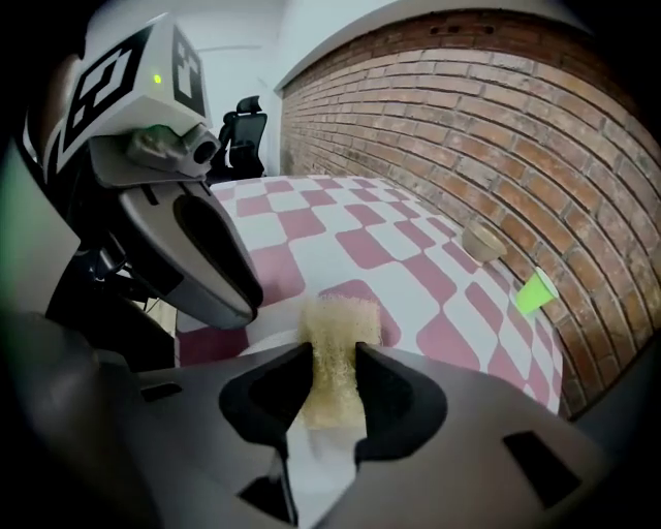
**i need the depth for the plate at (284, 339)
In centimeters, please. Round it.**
13 cm

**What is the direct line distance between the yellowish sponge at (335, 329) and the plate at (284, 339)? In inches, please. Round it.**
2 in

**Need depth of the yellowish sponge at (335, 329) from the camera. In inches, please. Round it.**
4 in

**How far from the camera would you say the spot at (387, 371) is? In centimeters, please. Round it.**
6 cm

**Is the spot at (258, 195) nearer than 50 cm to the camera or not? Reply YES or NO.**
YES

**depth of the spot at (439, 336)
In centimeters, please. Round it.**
15 cm

